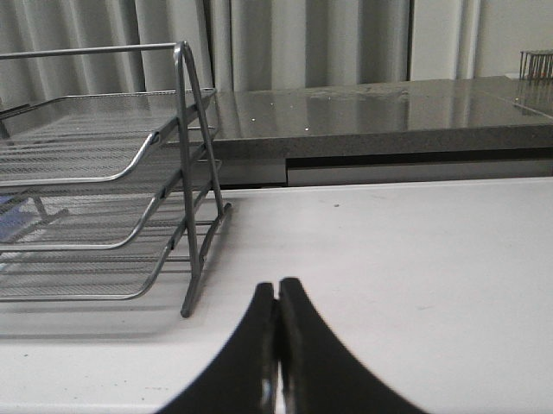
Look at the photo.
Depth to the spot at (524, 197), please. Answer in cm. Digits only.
65.2
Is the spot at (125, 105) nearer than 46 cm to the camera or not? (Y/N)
N
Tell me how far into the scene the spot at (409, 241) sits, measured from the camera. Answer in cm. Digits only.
55.6
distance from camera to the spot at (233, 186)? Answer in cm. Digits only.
77.0
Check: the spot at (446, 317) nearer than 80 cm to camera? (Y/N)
Y
